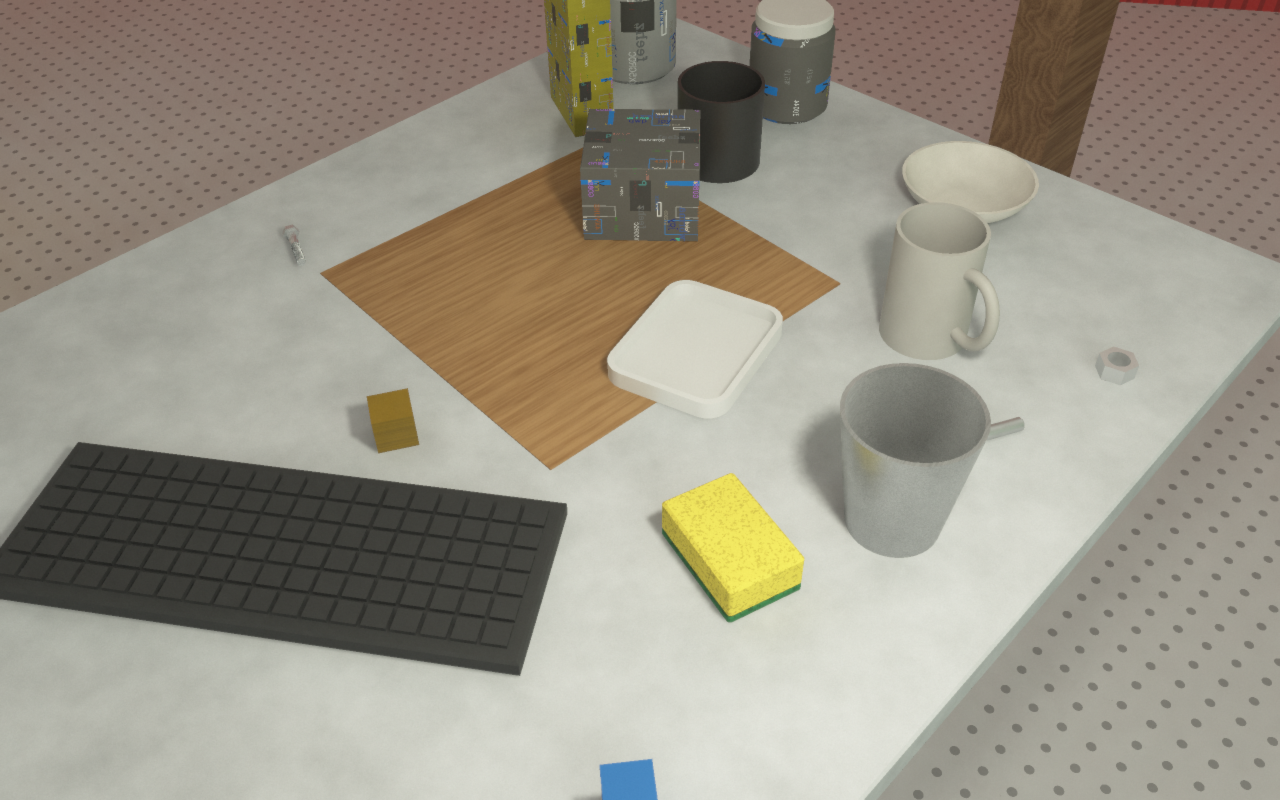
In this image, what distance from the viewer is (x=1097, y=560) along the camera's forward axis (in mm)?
1724

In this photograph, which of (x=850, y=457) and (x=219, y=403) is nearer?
(x=850, y=457)

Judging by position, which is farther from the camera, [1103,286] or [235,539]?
[1103,286]

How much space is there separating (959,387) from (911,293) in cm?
14.9

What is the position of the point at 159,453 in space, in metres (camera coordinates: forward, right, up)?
(0.814, -0.338, -0.038)

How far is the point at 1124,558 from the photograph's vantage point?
1726 mm

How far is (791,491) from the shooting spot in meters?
0.799

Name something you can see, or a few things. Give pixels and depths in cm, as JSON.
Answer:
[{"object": "box", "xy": [641, 175], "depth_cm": 96.5}, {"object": "cup", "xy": [912, 431], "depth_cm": 76.7}]

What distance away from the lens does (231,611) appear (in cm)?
71.4

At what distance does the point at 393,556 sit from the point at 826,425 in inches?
12.70

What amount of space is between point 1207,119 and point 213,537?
256.1 centimetres

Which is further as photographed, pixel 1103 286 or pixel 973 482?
pixel 1103 286

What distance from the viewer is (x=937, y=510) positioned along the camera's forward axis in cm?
71.8

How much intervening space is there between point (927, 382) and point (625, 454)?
0.218 meters

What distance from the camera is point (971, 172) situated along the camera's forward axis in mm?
1069

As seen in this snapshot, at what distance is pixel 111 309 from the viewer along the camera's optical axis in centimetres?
95.4

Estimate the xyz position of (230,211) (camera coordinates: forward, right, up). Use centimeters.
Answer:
(105.6, -37.4, 17.2)

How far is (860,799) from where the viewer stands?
0.635 meters
